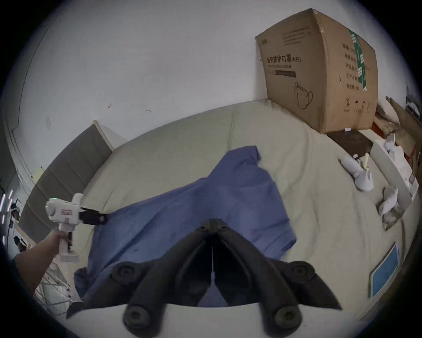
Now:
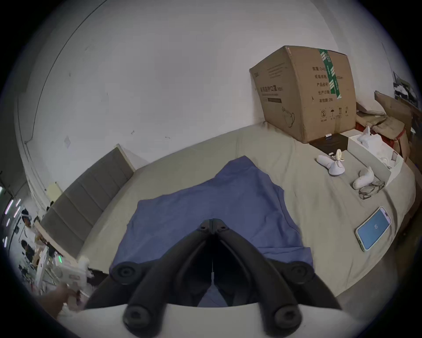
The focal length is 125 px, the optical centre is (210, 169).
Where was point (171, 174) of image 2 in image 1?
[145, 157]
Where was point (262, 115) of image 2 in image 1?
[265, 91]
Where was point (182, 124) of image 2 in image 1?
[166, 95]
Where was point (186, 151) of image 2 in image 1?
[169, 127]
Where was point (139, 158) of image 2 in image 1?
[117, 136]
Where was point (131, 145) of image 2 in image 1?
[109, 121]
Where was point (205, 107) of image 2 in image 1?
[195, 74]
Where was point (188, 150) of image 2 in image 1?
[171, 126]
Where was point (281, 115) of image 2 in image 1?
[291, 93]
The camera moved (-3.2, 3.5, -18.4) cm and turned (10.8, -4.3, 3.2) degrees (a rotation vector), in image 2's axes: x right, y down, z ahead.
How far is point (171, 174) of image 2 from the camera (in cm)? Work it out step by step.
Match in image 1: (145, 157)
Lens distortion: too large to triangulate
Depth ≈ 78.5 cm
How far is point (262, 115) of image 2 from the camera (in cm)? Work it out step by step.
Match in image 1: (265, 91)
Lens distortion: too large to triangulate
Depth ≈ 102.7 cm
